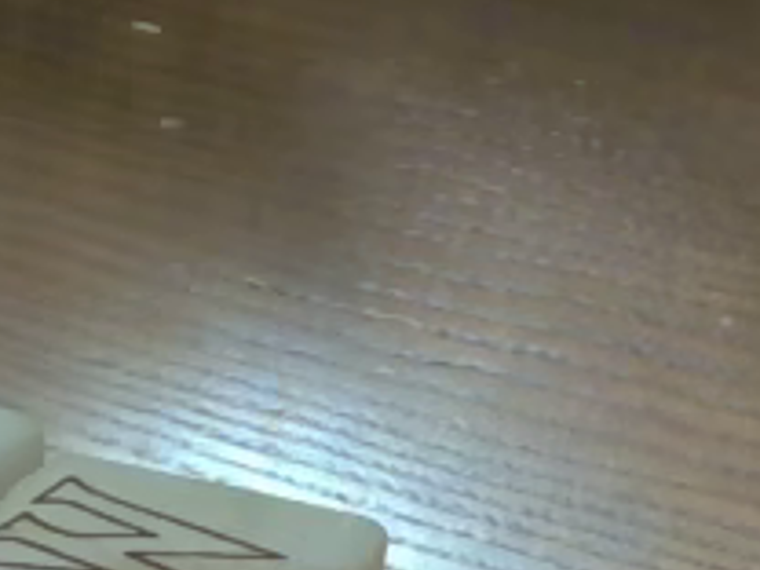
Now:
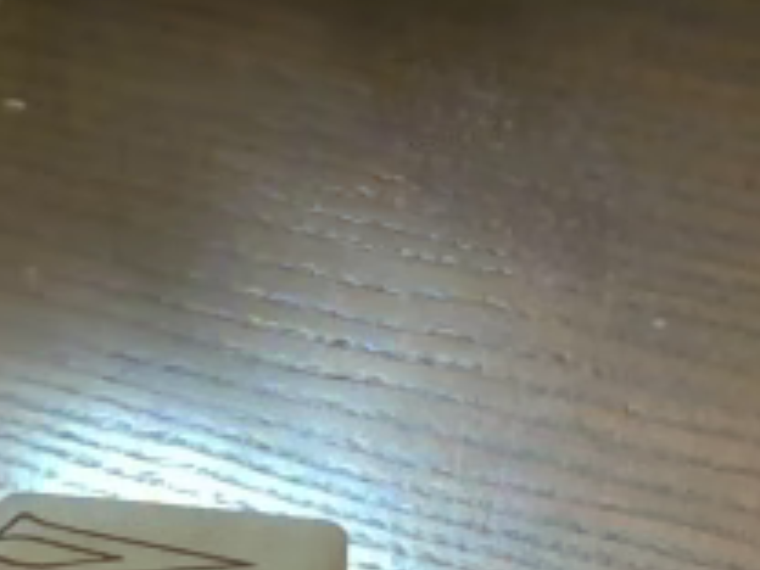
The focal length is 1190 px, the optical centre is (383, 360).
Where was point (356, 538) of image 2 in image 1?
[453, 509]
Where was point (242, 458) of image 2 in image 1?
[354, 434]
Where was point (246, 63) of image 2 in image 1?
[368, 90]
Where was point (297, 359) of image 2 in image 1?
[404, 347]
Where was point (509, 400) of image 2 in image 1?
[592, 386]
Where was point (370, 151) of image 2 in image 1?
[474, 166]
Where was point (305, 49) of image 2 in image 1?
[419, 78]
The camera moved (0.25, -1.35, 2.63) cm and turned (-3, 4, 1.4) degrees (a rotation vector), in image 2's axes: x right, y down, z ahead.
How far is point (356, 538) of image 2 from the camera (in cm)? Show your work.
Same point in image 1: (453, 509)
Lens distortion: small
Without the rotation = (453, 509) rotated by (3, -4, -1.4) degrees = (373, 445)
Parallax in y = 445 − 538 = -93 px
Pixels from centre = 445 − 360 = 85 px
Depth = (focal length × move down − pixels from centre × move ahead) ÷ parallax = (1190 × (-1.35) − 85 × 2.63) ÷ (-93) = (-1606.5 − 223.55) ÷ (-93) = -1830.05 ÷ (-93) = 19.7 cm
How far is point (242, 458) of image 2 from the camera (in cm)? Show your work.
Same point in image 1: (354, 434)
Lens distortion: small
Without the rotation = (354, 434) rotated by (3, -4, -1.4) degrees = (272, 373)
Parallax in y = 373 − 458 = -85 px
Pixels from centre = 373 − 360 = 13 px
Depth = (focal length × move down − pixels from centre × move ahead) ÷ parallax = (1190 × (-1.35) − 13 × 2.63) ÷ (-85) = (-1606.5 − 34.19) ÷ (-85) = -1640.69 ÷ (-85) = 19.3 cm
